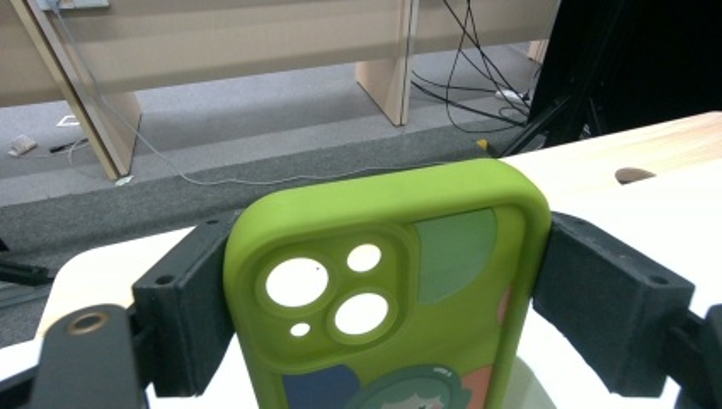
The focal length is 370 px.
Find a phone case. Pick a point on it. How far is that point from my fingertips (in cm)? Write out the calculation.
Where the fingertips would meet: at (393, 225), depth ≈ 11.2 cm
Phone case: at (380, 270), depth ≈ 8.0 cm
Forward = object depth − fingertip depth = 8.0 − 11.2 = -3.2 cm
Right of the fingertips ≈ -0.6 cm
Down from the fingertips ≈ 0.8 cm
Straight-line distance = √(forward² + right² + down²) = √((-3.2)² + (-0.6)² + 0.8²) = 3.4 cm
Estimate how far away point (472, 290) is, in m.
0.09
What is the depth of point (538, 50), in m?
2.16
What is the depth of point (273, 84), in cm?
211.9
